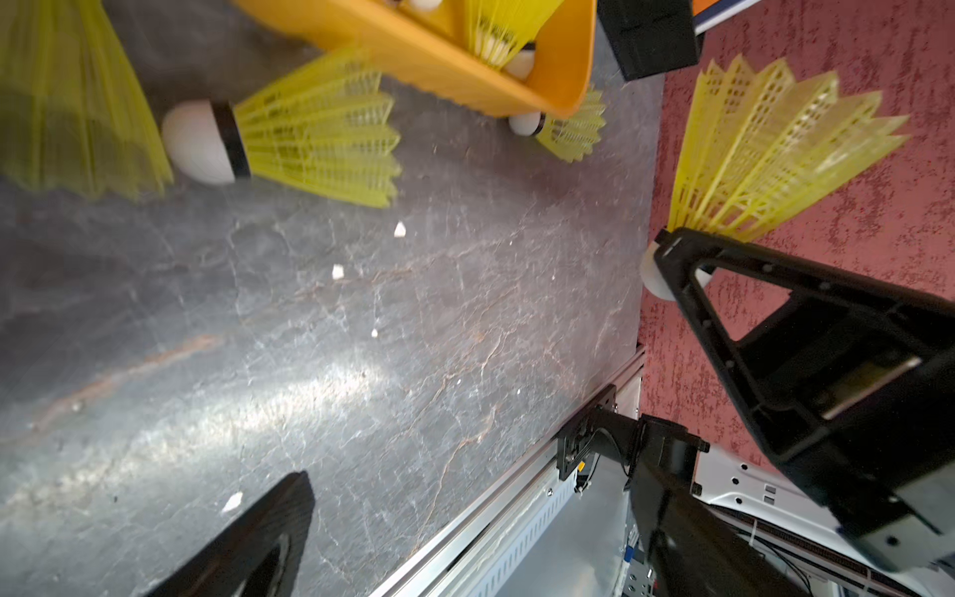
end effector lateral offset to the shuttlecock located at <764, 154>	right by 9.8 cm
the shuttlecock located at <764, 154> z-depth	11.2 cm
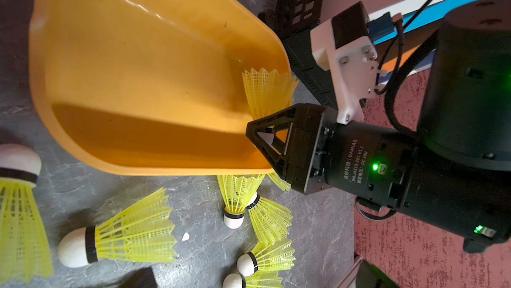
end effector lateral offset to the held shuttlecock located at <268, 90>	right by 1.3 cm
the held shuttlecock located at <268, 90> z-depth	23.3 cm
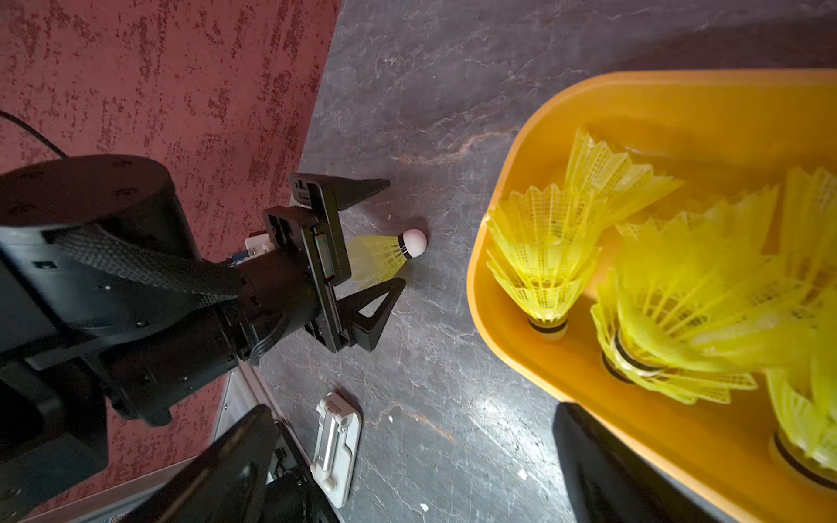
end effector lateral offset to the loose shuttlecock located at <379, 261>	left by 3.7 cm
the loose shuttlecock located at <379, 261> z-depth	30.5 cm
